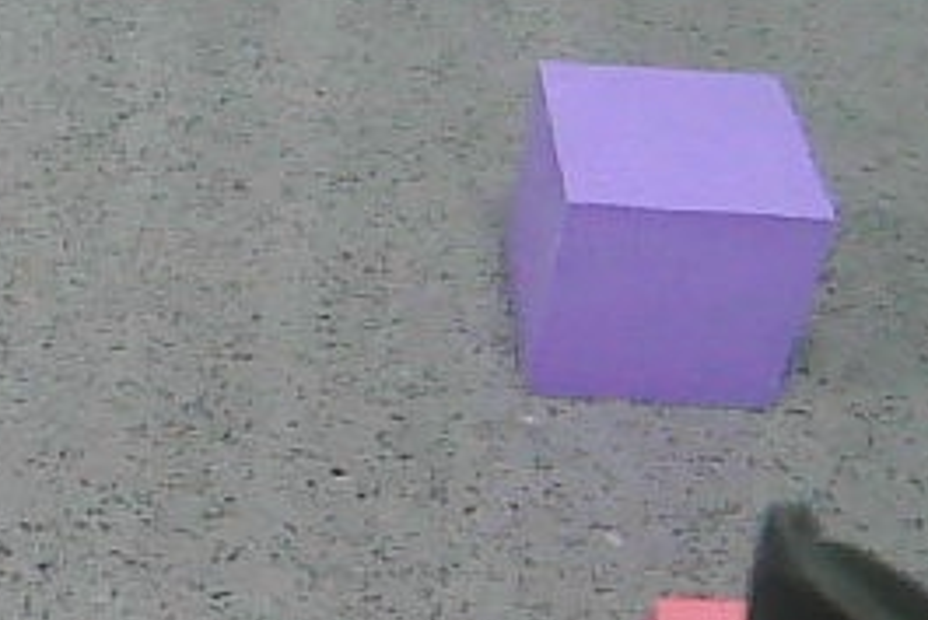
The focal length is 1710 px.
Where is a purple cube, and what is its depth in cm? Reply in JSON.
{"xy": [670, 215], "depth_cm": 38.7}
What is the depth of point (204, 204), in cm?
47.9
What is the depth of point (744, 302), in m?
0.402
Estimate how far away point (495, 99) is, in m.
0.528
